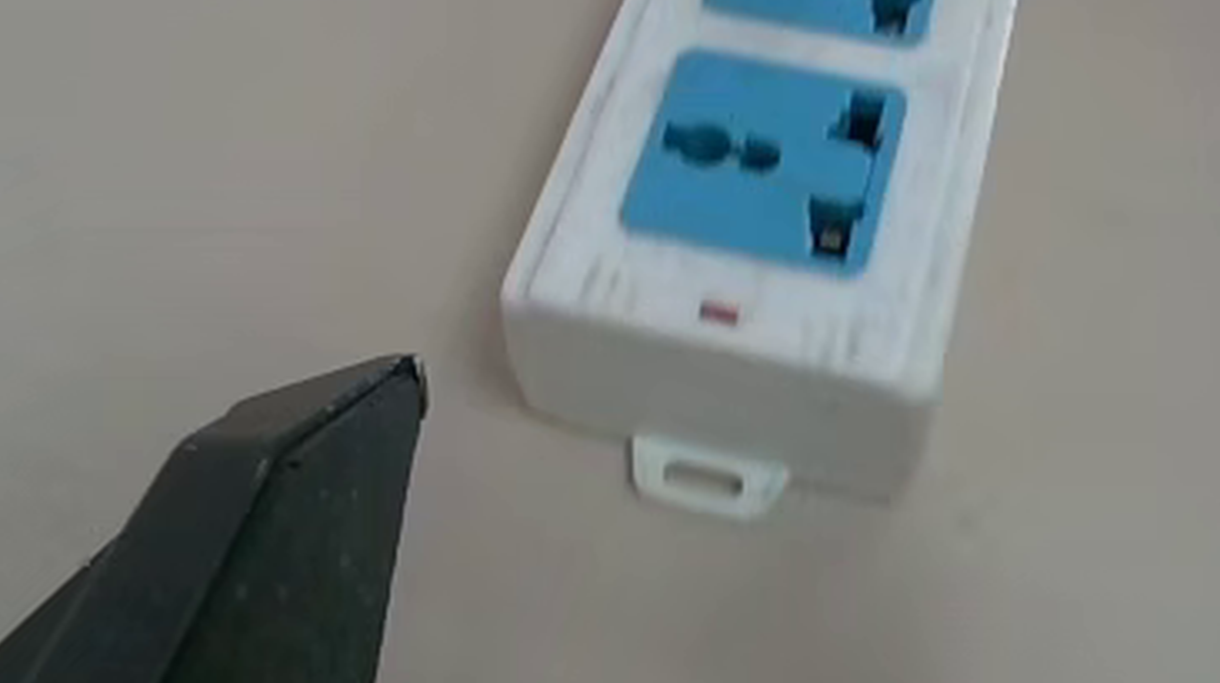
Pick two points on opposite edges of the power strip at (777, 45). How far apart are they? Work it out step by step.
Physical size ≈ 5.4 cm
Endpoints: (622, 11), (996, 93)
Size in the image = √((996 − 622)² + (93 − 11)²) = 383 px
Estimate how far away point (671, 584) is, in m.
0.177
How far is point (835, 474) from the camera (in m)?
0.181
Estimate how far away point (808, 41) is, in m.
0.185
